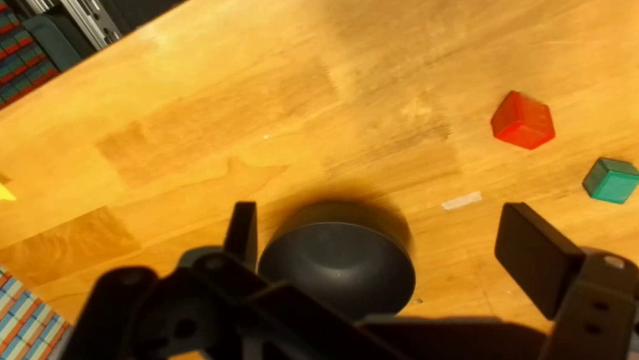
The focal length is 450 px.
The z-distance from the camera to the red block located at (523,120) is 393 mm.
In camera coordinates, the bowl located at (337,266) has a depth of 554 mm.
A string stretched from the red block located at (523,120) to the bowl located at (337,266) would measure 272 mm.
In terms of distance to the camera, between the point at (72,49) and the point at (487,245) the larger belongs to the point at (72,49).
